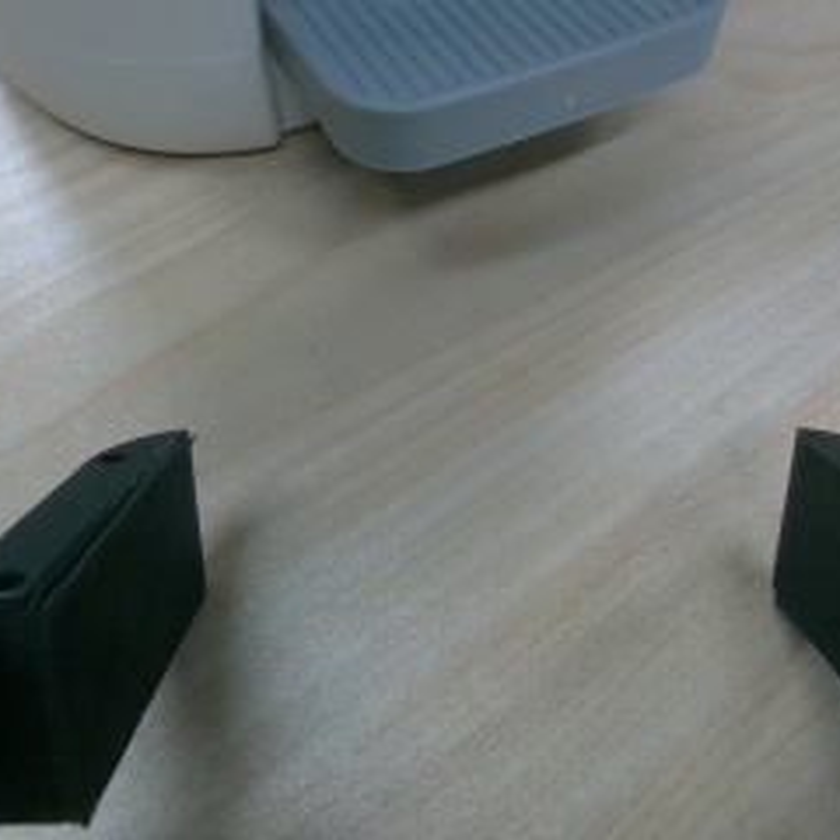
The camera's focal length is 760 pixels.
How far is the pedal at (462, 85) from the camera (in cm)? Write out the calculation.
Physical span ≈ 5.8 cm
Endpoints: (295, 85), (663, 85)
Span in the image = 663 − 295 = 368 px
Distance from the camera = focal length × physical span / span in the image = 760 × 5.8 / 368 = 12.0 cm
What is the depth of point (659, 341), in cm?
12.7
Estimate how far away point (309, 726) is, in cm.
9.7
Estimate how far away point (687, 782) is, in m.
0.09
